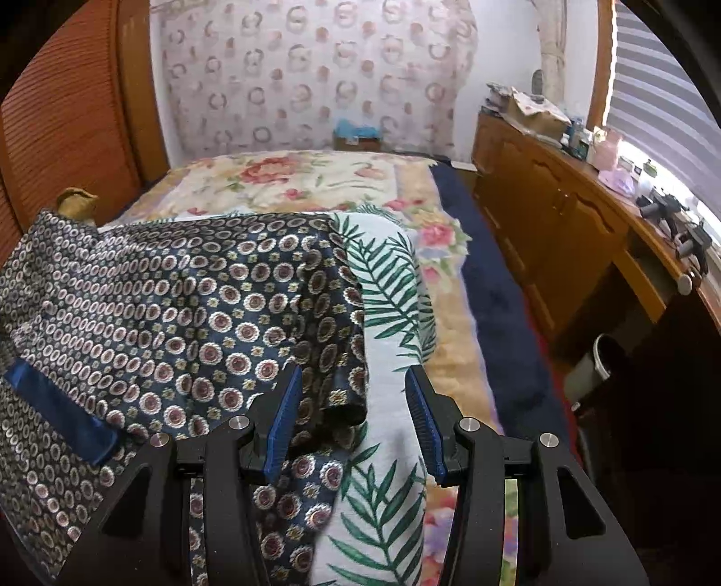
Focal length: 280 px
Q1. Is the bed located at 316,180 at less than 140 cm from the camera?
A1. yes

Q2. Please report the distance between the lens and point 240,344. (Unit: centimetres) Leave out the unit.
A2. 15.6

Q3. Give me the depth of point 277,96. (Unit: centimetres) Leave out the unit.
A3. 146.5

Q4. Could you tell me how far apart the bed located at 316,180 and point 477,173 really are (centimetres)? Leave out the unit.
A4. 131.5

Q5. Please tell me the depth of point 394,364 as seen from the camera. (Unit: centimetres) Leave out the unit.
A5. 17.2

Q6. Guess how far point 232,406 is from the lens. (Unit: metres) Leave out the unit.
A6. 0.135

